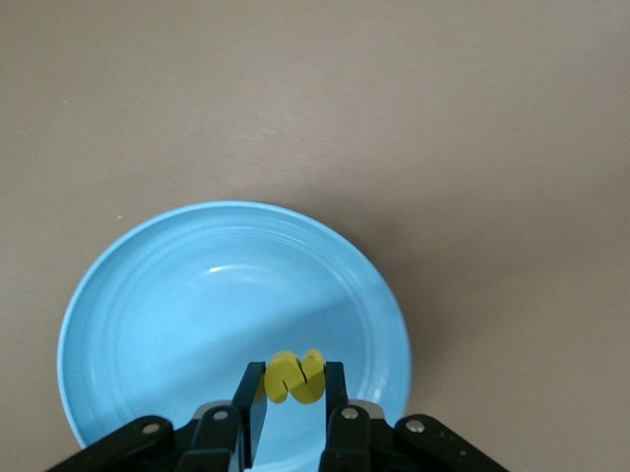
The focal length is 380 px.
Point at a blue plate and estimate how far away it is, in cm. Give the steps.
Position in the image: (218, 285)
Edge pixels: (61, 331), (396, 304)
Size in the image = sqrt((396 - 61)^2 + (331 - 304)^2) = 336 px
Actual size ≈ 18.5 cm
Distance = focal length * actual size / size in the image = 380 * 18.5 / 336 = 20.9 cm
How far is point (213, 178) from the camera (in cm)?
22.2
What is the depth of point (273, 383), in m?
0.147
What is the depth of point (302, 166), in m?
0.223
